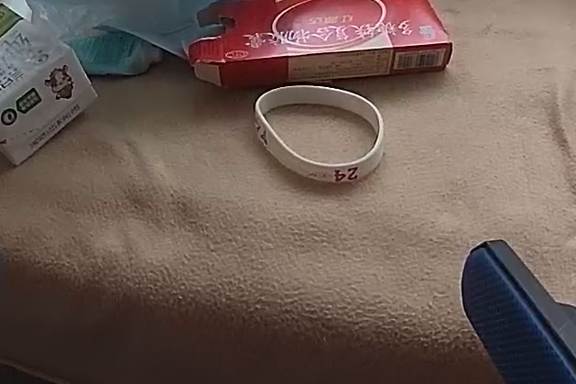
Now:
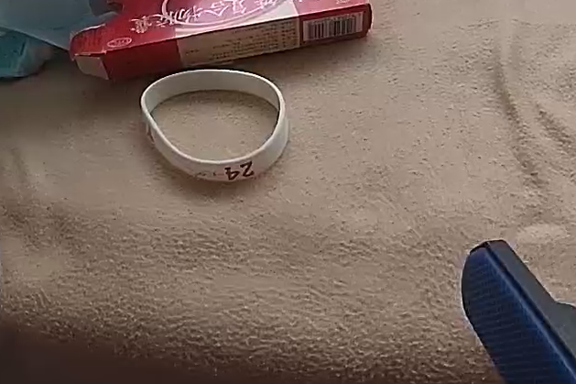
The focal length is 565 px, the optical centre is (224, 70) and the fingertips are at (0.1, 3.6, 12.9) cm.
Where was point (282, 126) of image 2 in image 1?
[381, 140]
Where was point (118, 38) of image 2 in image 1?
[234, 50]
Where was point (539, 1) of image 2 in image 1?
out of view
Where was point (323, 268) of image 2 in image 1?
[416, 258]
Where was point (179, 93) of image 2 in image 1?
[287, 104]
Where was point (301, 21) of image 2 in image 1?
[394, 52]
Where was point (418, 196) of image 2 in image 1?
[490, 206]
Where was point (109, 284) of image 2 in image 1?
[231, 263]
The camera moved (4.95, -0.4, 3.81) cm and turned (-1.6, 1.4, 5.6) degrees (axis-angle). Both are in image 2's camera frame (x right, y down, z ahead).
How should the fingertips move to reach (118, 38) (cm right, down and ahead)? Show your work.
Same point in image 1: (234, 50)
Lens distortion: small
Without the rotation = (234, 50) rotated by (1.6, -1.4, -5.6) degrees = (217, 34)
Disparity in x = 217 - 118 = 99 px
Pixels from centre = 217 - 224 = -7 px
Depth = (focal length * move right - pixels from centre * move ahead) / disparity = (565 * 4.95 - (-7) * 3.81) / 99 = (2796.75 - (-26.67)) / 99 = 2823.42 / 99 = 28.5 cm
Right of the camera = (x - centre x) * depth / focal length = (118 - 224) * 28.5 / 565 = -5.3 cm
Down from the camera = (y - centre y) * depth / focal length = (38 - 70) * 28.5 / 565 = -1.6 cm
From the fingertips = (right, down, depth) - fingertips = (-5.3, -1.6, 28.5) - (0.1, 3.6, 12.9) = (-5.4, -5.2, 15.6) cm
Between the fingers? no
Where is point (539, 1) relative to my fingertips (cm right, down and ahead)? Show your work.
Same point in image 1: out of view, so can't triangulate
Depth: about 28.4 cm
Right of the camera: about 17.9 cm
Down from the camera: about -3.9 cm
From the fingertips = (right, down, depth) - fingertips = (17.9, -3.9, 28.4) - (0.1, 3.6, 12.9) = (17.8, -7.5, 15.5) cm
Between the fingers? no
